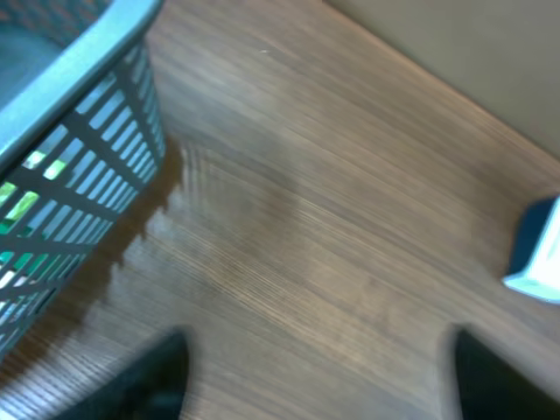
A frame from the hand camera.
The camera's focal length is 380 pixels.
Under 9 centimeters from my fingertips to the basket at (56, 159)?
nope

